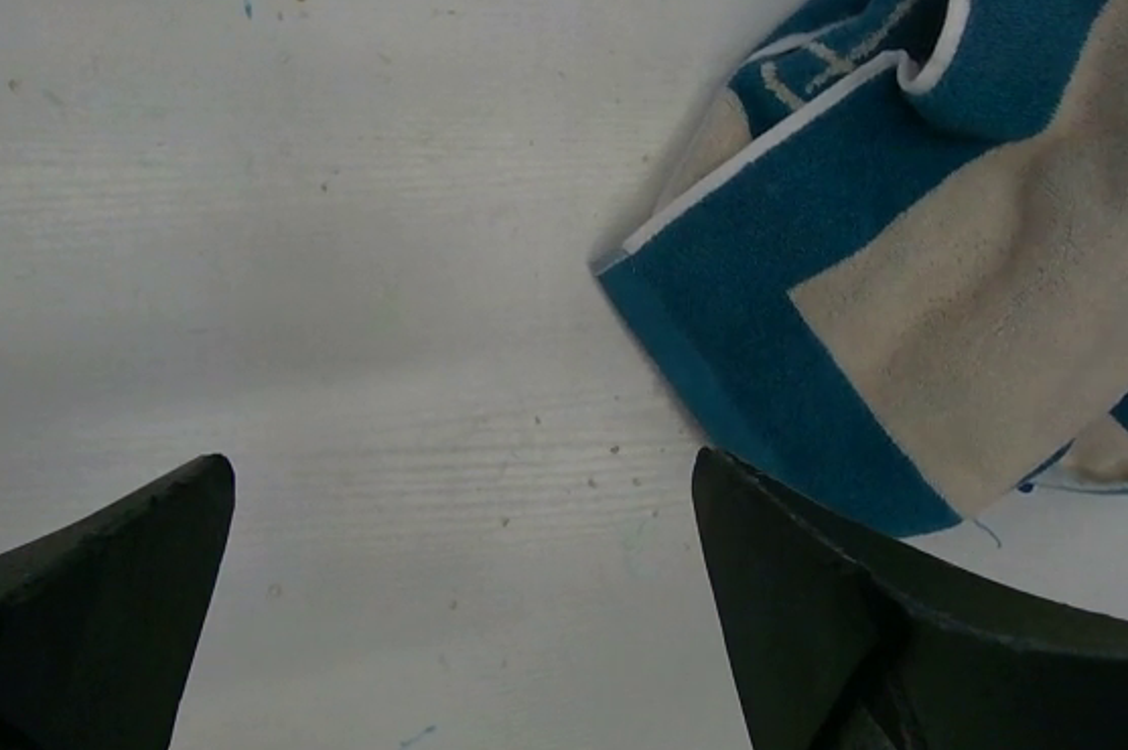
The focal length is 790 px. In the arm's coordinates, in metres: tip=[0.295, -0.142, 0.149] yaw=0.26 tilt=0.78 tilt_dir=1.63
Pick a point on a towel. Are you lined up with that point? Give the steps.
Towel: pixel (881, 278)
Spot straight below the gripper: (404, 369)
Gap right in the picture ≈ 0.162 m
Gap up in the picture ≈ 0.033 m
Picture right, in the arm's axes = (cos(yaw), sin(yaw)) = (cos(0.26), sin(0.26)) = (0.966, 0.257)
Picture up, in the arm's axes = (-sin(yaw), cos(yaw)) = (-0.257, 0.966)
Move = gap right × picture right + gap up × picture up = 0.162 × (0.966, 0.257) + 0.033 × (-0.257, 0.966) = (0.148, 0.074) m
Goal = tip + move = (0.295, -0.142) + (0.148, 0.074) = (0.443, -0.068) m
Distance to move = √(0.148² + 0.074²) = 0.165 m
Lined up (within 0.02 m)? 0.165 ≥ 0.02, so no
